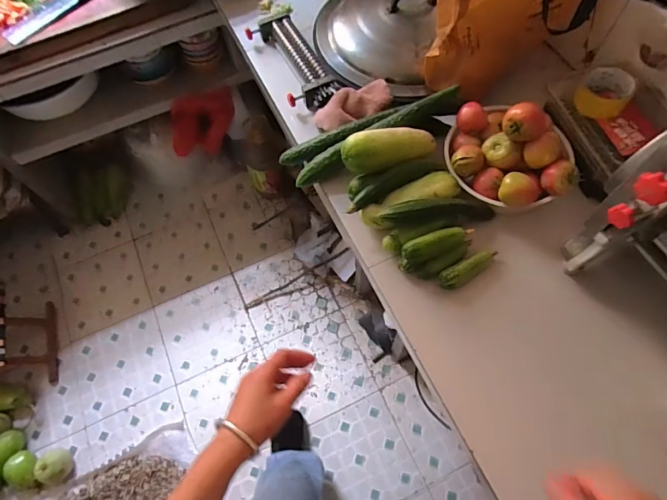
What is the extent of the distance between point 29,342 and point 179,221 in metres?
0.663

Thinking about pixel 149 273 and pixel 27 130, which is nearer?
pixel 27 130

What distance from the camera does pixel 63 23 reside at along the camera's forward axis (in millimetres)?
1050

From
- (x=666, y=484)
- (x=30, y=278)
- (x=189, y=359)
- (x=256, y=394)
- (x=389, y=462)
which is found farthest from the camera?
(x=30, y=278)

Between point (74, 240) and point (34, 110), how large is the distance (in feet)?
1.823

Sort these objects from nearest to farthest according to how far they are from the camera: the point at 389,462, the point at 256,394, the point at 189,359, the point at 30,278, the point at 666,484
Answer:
the point at 256,394
the point at 666,484
the point at 389,462
the point at 189,359
the point at 30,278

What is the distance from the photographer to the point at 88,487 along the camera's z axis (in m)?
1.222

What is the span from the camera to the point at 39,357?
146.8 cm

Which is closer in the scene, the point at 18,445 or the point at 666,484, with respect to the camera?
the point at 666,484

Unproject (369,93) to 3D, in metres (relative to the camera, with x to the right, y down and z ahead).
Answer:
(0.072, -0.308, 0.814)

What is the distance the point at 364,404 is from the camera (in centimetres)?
133.1

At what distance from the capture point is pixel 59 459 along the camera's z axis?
1220 mm

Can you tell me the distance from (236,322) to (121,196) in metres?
0.781

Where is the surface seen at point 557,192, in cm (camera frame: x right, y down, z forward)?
(36.5, -9.4, 67.4)

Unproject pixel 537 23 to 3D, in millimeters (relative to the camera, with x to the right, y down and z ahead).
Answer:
(363, -404, 735)

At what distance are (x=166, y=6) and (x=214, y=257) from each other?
82.5 centimetres

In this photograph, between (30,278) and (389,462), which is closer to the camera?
(389,462)

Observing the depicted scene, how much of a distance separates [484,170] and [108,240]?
1488 millimetres

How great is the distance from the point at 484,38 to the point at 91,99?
4.109 feet

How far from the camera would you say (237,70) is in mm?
1397

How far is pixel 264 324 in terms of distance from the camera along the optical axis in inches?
57.22

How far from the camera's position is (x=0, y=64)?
104.8 centimetres

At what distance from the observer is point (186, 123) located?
148.6cm
